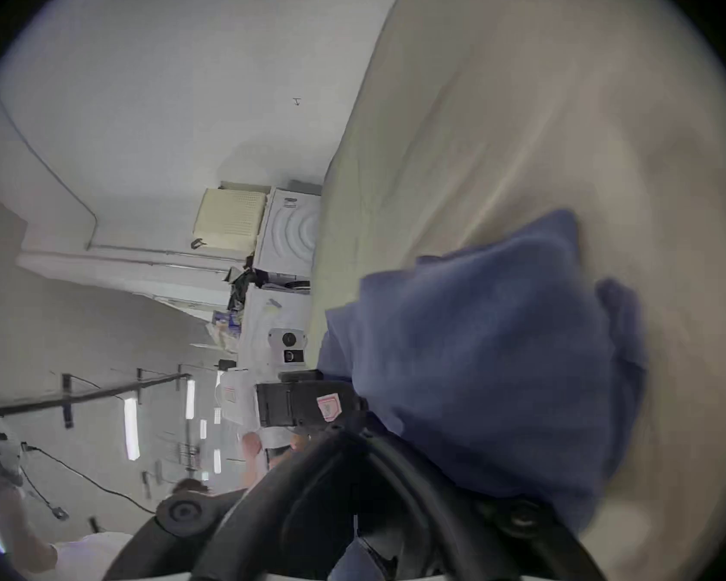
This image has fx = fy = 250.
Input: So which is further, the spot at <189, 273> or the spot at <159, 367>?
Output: spot at <159, 367>
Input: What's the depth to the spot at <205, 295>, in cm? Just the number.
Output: 205.8
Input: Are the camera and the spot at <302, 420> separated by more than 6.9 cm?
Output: Yes.
